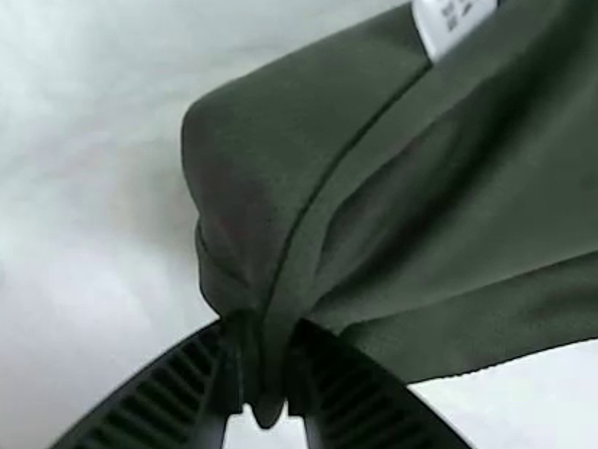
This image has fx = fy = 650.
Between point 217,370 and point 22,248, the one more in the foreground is point 217,370.
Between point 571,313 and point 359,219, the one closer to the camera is point 359,219.
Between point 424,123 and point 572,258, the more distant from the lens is point 572,258.
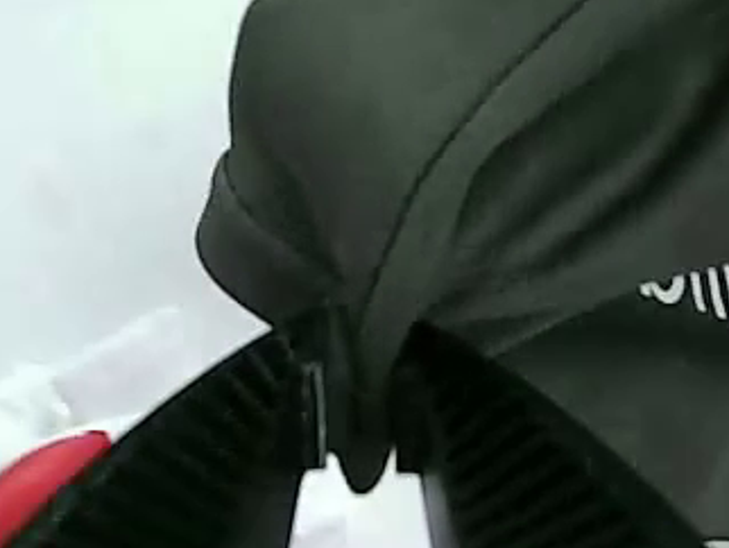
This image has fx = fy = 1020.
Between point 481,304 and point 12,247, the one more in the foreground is point 481,304.
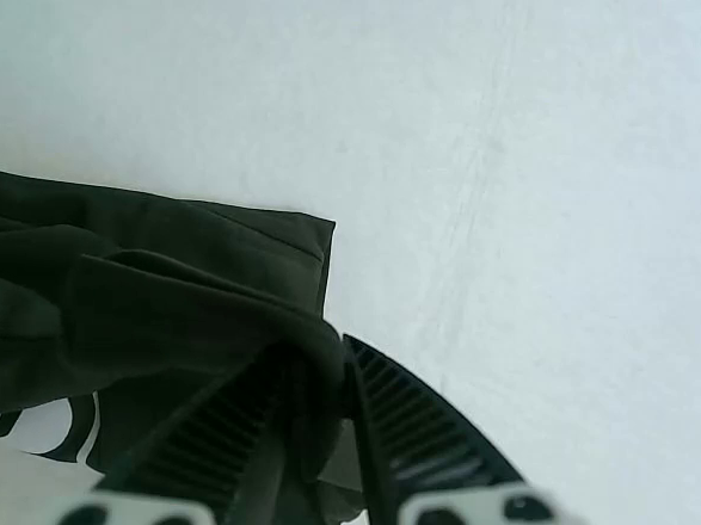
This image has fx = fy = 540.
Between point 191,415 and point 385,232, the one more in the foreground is point 191,415.
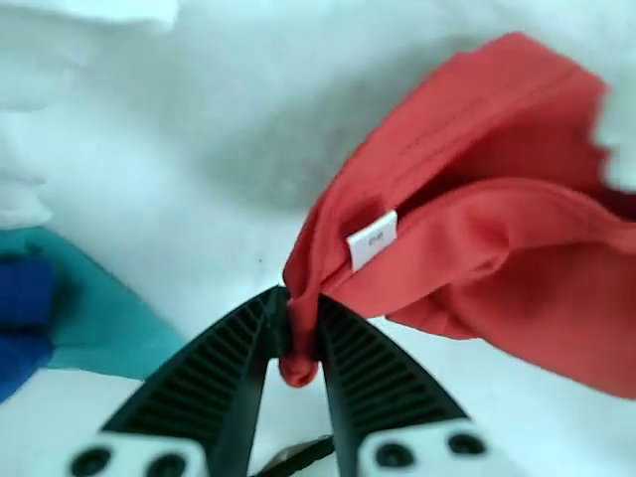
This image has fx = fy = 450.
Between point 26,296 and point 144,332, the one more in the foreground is point 26,296.
